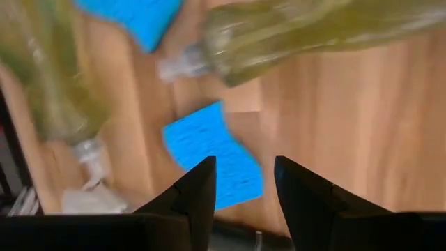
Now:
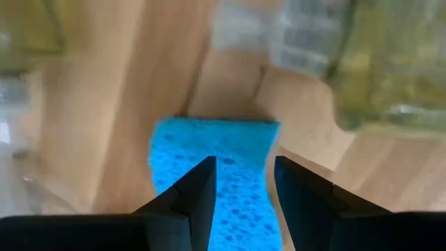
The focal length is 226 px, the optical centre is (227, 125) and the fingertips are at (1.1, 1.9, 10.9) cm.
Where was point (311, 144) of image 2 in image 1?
[242, 103]
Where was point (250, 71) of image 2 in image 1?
[194, 83]
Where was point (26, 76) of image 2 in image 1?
[96, 137]
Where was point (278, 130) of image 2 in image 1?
[221, 103]
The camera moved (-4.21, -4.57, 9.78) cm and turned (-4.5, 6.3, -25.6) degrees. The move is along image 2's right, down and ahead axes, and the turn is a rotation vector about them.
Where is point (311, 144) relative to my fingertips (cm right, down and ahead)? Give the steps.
In image 1: (242, 103)
Lens distortion: small
Corrected for the turn = (242, 103) rotated by (4.5, -6.3, 25.6) degrees = (230, 89)
Shift in x = 230 - 311 = -81 px
Pixels from centre = 230 - 227 = 3 px
Depth = (focal length * move right - pixels from centre * move ahead) / shift = (226 * (-4.21) - 3 * 9.78) / (-81) = (-951.46 - 29.34) / (-81) = -980.8 / (-81) = 12.1 cm
Right of the camera = (x - centre x) * depth / focal length = (311 - 227) * 12.1 / 226 = 4.5 cm
Down from the camera = (y - centre y) * depth / focal length = (144 - 125) * 12.1 / 226 = 1.0 cm
Offset = (right, down, depth) - fingertips = (4.5, 1.0, 12.1) - (1.1, 1.9, 10.9) = (3.4, -0.9, 1.2) cm
Is that point where the fingertips would close? maybe
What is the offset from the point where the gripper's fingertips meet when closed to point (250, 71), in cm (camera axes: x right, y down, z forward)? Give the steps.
In image 1: (194, 83)
Lens distortion: small
Corrected for the turn = (194, 83) rotated by (4.5, -6.3, 25.6) degrees = (194, 48)
Shift in x = 194 - 250 = -56 px
Pixels from centre = 194 - 227 = -33 px
Depth = (focal length * move right - pixels from centre * move ahead) / shift = (226 * (-4.21) - (-33) * 9.78) / (-56) = (-951.46 - (-322.74)) / (-56) = -628.72 / (-56) = 11.2 cm
Right of the camera = (x - centre x) * depth / focal length = (250 - 227) * 11.2 / 226 = 1.1 cm
Down from the camera = (y - centre y) * depth / focal length = (71 - 125) * 11.2 / 226 = -2.7 cm
Offset = (right, down, depth) - fingertips = (1.1, -2.7, 11.2) - (1.1, 1.9, 10.9) = (0.0, -4.6, 0.3) cm
Is that point where the fingertips would close? no
